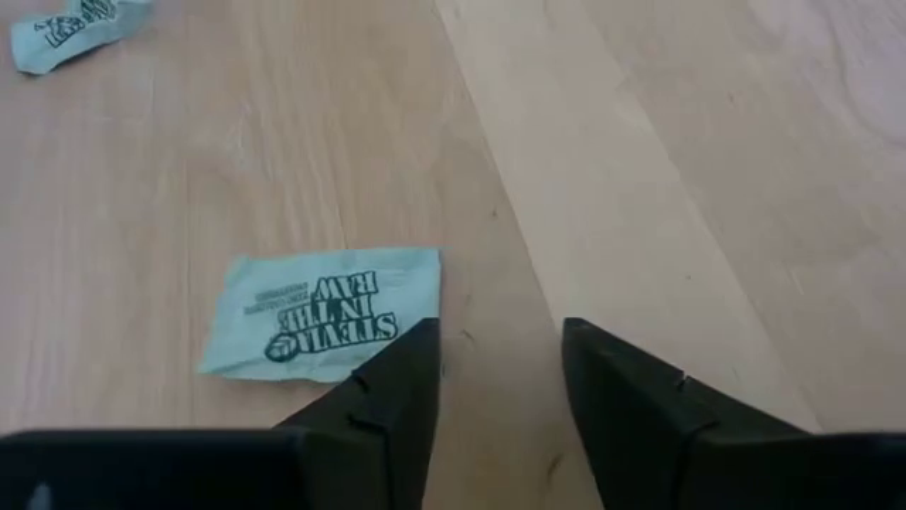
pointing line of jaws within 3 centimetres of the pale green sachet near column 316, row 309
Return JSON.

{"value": false}

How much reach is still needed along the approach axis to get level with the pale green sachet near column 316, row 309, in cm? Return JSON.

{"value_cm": 0.8}

